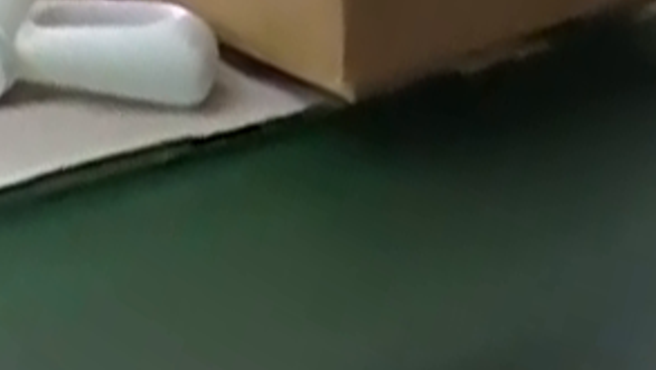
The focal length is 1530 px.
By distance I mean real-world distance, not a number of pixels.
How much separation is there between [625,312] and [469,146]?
0.574 ft

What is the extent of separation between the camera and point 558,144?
947 millimetres

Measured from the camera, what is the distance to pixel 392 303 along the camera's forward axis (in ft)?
3.25

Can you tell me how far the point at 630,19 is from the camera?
3.507 feet

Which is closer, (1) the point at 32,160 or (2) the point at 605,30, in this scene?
(1) the point at 32,160

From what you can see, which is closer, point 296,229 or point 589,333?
point 296,229

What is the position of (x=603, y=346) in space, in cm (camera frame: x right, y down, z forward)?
(18.3, 10.7, 104.5)

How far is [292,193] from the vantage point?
93.9 centimetres

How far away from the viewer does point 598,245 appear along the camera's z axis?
1.00 meters

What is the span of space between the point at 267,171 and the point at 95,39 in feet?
0.44

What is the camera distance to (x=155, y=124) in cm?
87.3

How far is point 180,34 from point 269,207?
0.381 ft

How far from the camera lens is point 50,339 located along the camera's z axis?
0.82 m

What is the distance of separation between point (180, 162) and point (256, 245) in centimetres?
6.8

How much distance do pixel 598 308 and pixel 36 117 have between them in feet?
1.30

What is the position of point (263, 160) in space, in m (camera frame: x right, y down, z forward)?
(-0.039, -0.015, 0.914)

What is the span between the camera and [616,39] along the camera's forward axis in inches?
39.76

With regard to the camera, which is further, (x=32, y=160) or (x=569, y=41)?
(x=569, y=41)

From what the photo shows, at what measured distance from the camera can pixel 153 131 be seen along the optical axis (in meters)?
0.87

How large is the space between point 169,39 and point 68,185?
0.378 ft

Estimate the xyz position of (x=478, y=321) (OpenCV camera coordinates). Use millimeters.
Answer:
(97, 88, 1008)
